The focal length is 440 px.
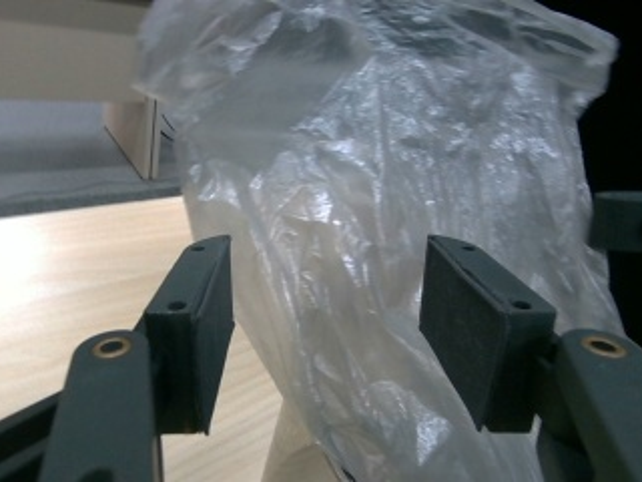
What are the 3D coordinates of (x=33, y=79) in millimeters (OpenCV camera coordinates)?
(-903, -507, 1303)

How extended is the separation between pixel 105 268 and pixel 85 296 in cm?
3.7

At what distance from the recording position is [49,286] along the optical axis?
33.6 centimetres

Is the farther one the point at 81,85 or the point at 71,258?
the point at 81,85

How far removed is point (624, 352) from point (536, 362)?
12 mm

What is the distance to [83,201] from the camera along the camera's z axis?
4.960 ft

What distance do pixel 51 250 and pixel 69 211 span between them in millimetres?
63

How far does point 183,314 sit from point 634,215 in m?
0.234

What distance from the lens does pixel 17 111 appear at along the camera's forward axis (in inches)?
75.13

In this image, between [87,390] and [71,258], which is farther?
[71,258]

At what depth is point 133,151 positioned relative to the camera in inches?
69.77

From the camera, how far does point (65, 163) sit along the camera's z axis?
167.8cm

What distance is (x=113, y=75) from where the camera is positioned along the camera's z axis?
145.0cm

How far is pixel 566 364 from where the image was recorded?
0.064 m

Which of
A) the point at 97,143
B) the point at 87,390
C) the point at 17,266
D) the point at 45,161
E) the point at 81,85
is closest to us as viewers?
the point at 87,390

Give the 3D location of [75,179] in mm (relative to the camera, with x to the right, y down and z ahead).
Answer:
(-941, -234, 1605)

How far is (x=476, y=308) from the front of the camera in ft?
0.266
